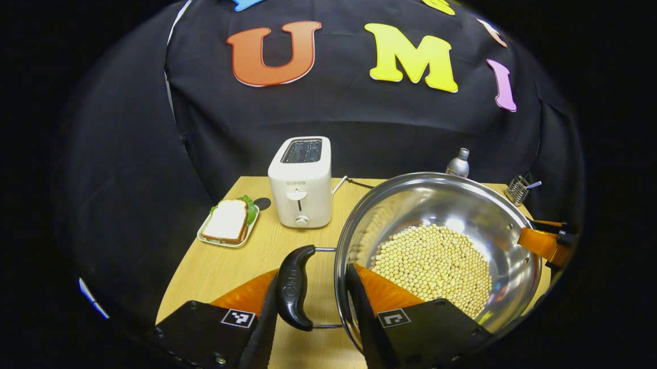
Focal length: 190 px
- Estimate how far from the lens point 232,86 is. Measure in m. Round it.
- I'd say 0.44m.
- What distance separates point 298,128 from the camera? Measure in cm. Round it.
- It's about 56cm away.
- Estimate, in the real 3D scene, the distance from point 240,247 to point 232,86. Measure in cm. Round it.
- About 53cm, straight-line.
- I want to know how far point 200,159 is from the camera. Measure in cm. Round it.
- Close to 56cm.
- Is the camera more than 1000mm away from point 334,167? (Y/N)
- N.
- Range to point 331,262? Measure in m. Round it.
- 0.31m, roughly.
